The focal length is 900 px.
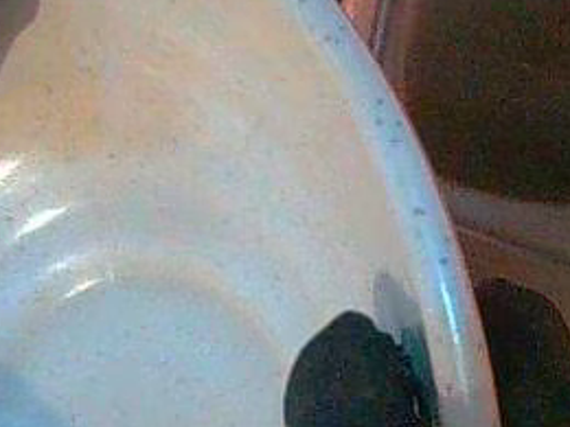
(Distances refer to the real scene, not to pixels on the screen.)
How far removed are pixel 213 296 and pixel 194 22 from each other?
0.137ft

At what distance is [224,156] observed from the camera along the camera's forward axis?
0.410ft

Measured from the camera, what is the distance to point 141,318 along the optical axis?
14.5 centimetres

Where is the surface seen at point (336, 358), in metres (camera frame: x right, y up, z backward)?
(0.005, -0.013, -0.080)

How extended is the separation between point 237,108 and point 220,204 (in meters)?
0.018

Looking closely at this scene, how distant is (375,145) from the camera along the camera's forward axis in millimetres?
77

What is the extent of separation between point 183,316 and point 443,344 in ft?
0.241

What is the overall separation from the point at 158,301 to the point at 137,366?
0.012 m

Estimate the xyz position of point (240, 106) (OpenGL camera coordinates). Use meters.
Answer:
(-0.006, 0.014, -0.117)

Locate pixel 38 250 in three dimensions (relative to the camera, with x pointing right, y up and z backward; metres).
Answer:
(-0.042, -0.007, -0.156)

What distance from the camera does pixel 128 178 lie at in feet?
0.467

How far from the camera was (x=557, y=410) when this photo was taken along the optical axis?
7.0 cm

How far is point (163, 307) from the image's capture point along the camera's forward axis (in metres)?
0.142

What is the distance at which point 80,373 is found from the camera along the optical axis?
0.496 ft

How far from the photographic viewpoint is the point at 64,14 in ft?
0.429

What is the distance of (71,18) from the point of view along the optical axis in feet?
0.429
